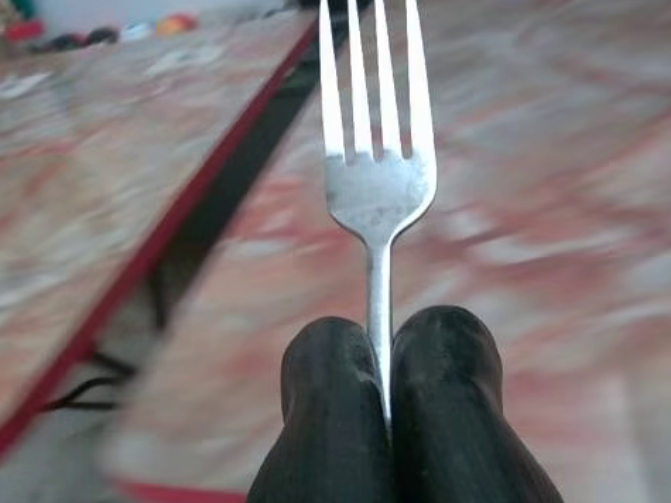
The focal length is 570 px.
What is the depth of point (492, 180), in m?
0.32
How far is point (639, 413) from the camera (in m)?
0.19
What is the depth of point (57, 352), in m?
0.28
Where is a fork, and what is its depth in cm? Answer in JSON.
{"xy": [376, 197], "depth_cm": 11.6}
